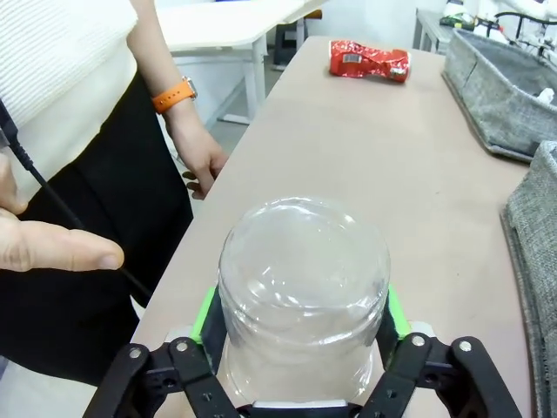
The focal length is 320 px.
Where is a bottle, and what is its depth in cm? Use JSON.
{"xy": [305, 269], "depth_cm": 10.7}
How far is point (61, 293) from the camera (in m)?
0.233
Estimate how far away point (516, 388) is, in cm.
14.5
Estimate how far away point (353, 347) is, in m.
0.105
